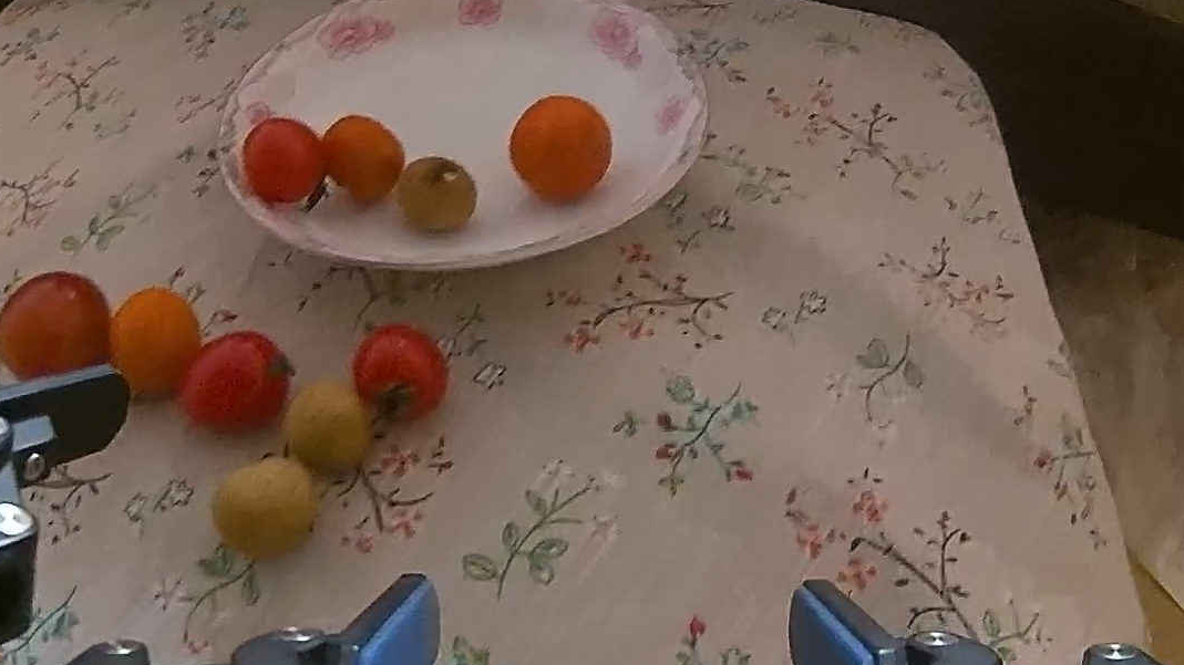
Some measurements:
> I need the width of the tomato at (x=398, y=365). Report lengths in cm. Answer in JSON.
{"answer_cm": 2.9}
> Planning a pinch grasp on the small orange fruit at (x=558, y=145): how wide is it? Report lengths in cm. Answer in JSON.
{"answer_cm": 3.5}
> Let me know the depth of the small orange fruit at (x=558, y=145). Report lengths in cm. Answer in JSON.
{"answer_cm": 27.0}
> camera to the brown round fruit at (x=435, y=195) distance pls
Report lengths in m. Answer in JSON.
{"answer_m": 0.264}
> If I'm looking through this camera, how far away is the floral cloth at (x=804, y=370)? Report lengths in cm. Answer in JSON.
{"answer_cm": 26.3}
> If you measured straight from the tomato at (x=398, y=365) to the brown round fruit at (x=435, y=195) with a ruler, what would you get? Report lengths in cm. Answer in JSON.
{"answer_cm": 6.8}
